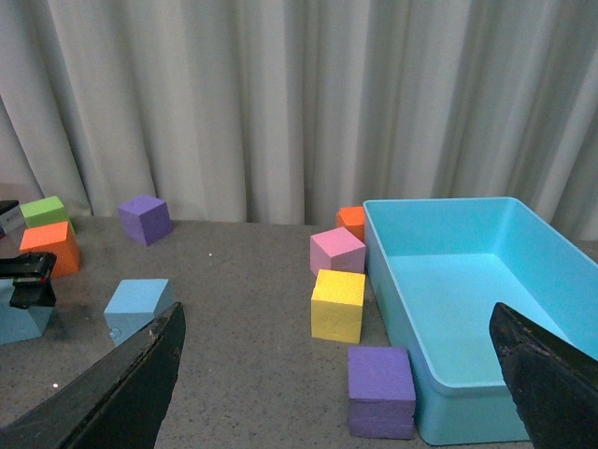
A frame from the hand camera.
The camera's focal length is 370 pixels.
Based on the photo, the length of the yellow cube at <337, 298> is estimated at 8 centimeters.
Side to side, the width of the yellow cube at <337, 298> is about 6 centimeters.
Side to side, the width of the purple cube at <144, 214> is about 8 centimeters.
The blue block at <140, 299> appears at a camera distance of 43 centimeters.
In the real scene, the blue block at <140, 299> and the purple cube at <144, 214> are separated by 24 centimeters, point to point.
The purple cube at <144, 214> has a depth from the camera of 63 centimeters.
